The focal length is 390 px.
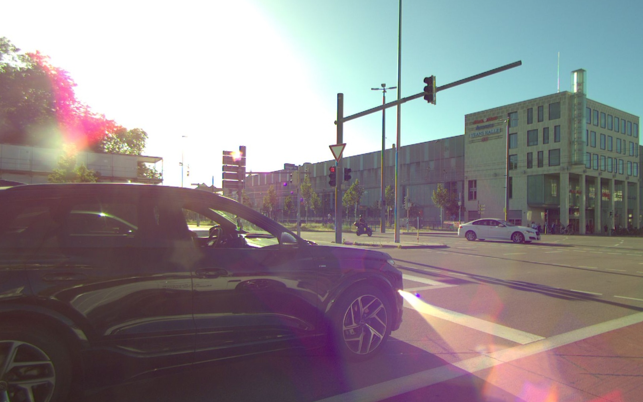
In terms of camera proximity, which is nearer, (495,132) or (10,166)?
(10,166)

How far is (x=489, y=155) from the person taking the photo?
70.2 metres

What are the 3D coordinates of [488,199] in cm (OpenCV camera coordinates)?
(2958, -19, 7000)

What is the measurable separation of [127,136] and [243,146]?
128 feet

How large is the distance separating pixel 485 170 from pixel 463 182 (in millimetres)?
4861

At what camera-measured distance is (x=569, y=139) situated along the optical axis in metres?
60.3

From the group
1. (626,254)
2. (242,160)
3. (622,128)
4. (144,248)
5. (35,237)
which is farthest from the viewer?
(622,128)

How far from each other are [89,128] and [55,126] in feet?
19.5

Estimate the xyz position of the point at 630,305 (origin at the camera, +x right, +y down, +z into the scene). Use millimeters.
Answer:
(5160, 1680, 6545)

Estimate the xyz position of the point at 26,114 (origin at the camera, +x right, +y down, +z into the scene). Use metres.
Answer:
(-40.37, -11.33, 53.82)

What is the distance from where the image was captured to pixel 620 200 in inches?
2802

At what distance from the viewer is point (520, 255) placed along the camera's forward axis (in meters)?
14.1

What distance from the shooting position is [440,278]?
882 cm

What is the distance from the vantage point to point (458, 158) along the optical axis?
75553 mm

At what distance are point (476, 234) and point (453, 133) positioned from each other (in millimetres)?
55444

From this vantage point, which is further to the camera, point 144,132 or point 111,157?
point 144,132

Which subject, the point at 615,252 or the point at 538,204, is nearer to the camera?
the point at 615,252

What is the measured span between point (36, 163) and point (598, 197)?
87704 millimetres

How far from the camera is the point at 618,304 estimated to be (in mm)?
6659

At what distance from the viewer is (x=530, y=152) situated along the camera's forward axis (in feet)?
211

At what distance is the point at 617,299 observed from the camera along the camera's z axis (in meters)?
6.93

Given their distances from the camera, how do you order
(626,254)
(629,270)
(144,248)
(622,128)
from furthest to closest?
(622,128) > (626,254) > (629,270) > (144,248)

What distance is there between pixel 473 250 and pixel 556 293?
867 centimetres
